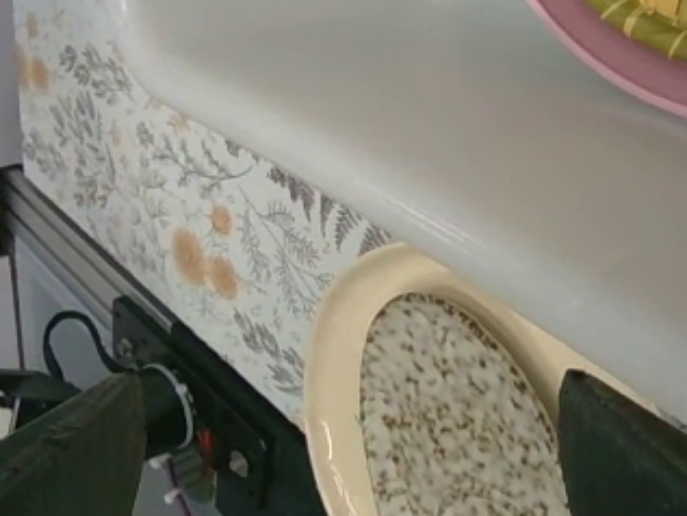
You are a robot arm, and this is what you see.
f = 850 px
1. depth from camera for the surface at (191, 434)
60.6 cm
2. Who is nearer to the camera, the surface at (291, 40) or the surface at (683, 37)?
The surface at (683, 37)
3. What's the depth of the surface at (499, 185) in this frame?
21.9 cm
4. Measure the straight-line distance from the surface at (291, 40) to the surface at (683, 37).
12.8 cm
